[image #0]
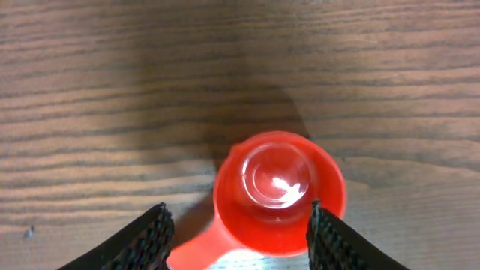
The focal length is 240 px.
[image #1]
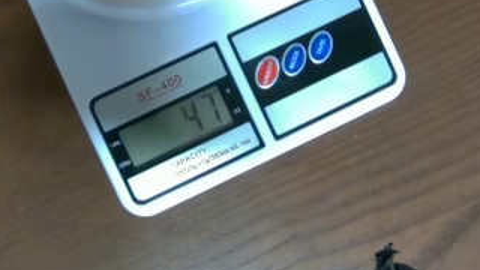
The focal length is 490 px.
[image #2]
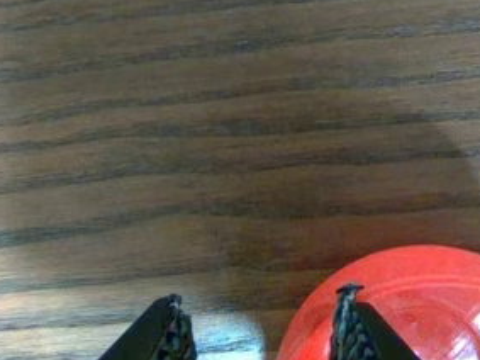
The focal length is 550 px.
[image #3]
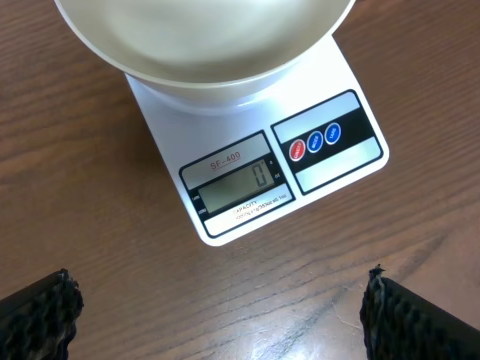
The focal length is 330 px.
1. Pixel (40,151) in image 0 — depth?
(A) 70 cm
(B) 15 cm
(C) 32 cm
(B) 15 cm
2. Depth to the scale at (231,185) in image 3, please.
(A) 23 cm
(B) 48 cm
(A) 23 cm
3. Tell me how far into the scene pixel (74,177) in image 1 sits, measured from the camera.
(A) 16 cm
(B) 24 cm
(B) 24 cm
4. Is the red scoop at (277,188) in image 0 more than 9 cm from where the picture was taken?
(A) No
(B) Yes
(B) Yes
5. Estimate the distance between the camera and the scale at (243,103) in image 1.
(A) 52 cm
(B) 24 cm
(B) 24 cm
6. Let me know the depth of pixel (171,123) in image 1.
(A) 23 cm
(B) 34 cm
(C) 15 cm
(A) 23 cm
